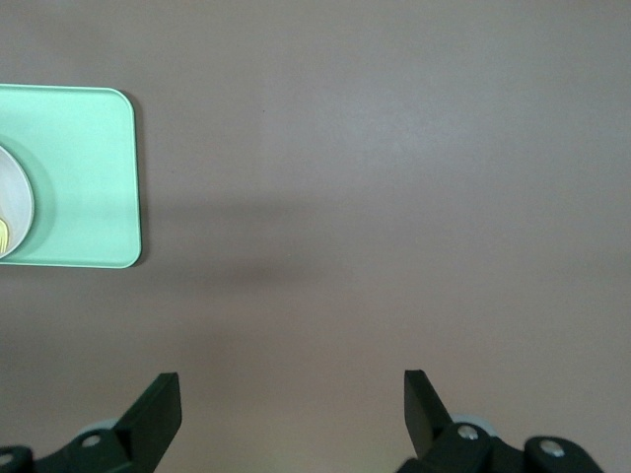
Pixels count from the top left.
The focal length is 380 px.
Prompt: Find the depth of the point at (399, 439). Roughly is fine.
Response: 65 cm

Prompt: Relative to the point at (131, 415), how far back does the point at (497, 16) sit? Roughly is fine.
Response: 40 cm

Prompt: Which one's nearer, the point at (69, 375) or the point at (103, 98)?
Response: the point at (103, 98)

Prompt: From this vantage point, how far off is the point at (64, 58)? Roughly is fine.
Response: 54 cm

Prompt: Calculate the distance from the point at (399, 439) to the point at (497, 16). Roughly is fine.
Response: 67 cm

Prompt: Guess how far the point at (304, 296) is from the lens. Roughly is fine.
Response: 60 cm

